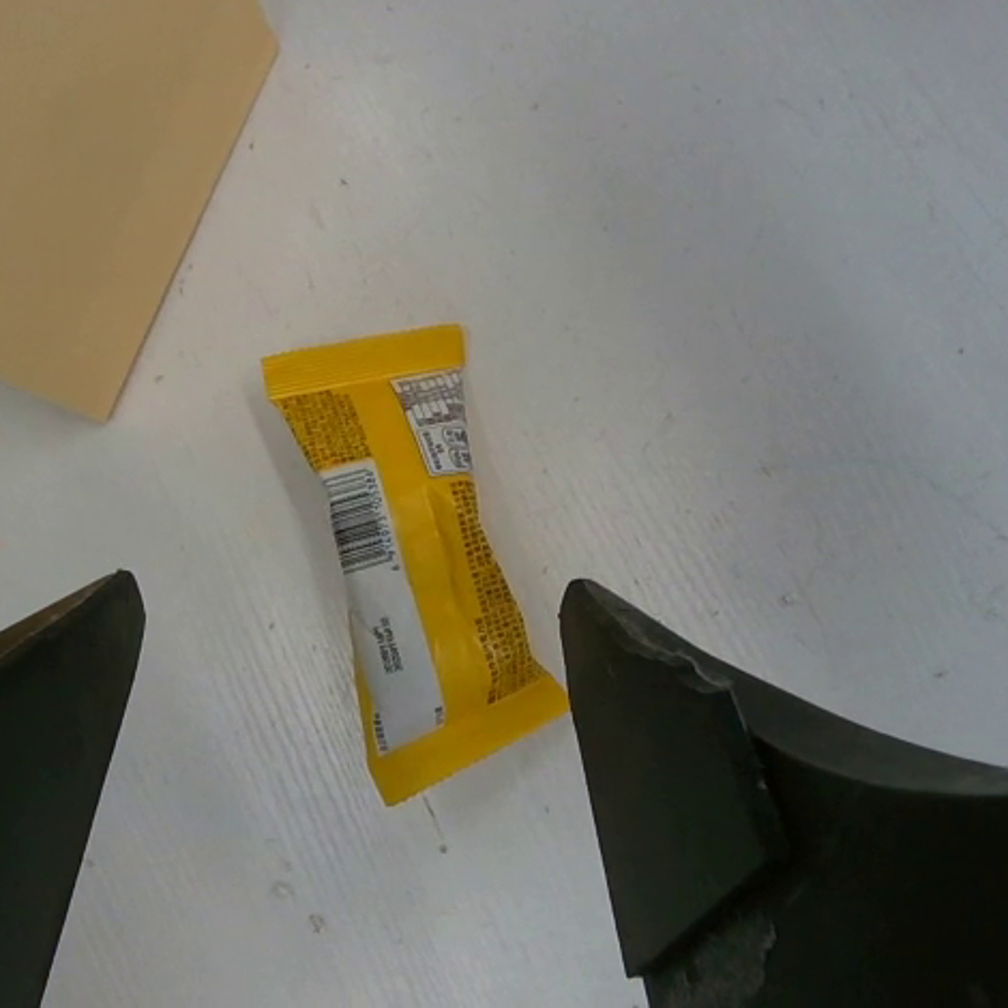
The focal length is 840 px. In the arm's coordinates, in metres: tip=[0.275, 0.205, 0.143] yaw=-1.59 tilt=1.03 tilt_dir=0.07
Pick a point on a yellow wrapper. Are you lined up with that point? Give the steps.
Yellow wrapper: at (453, 685)
Where the gripper would land if lowered vertically: (410, 608)
Error right in the picture ≈ 0.011 m
Error up in the picture ≈ -0.022 m
Picture right, in the arm's axes = (cos(yaw), sin(yaw)) = (cos(-1.59), sin(-1.59)) = (-0.019, -1.000)
Picture up, in the arm's axes = (-sin(yaw), cos(yaw)) = (1.000, -0.019)
Move = error right * picture right + error up * picture up = 0.011 * (-0.019, -1.000) + (-0.022) * (1.000, -0.019) = (-0.022, -0.011) m
New position = tip + move = (0.275, 0.205) + (-0.022, -0.011) = (0.253, 0.194) m
Length of the move = sqrt((-0.022)^2 + (-0.011)^2) = 0.025 m
Lined up (within 0.02 m)? 0.025 >= 0.02, so no
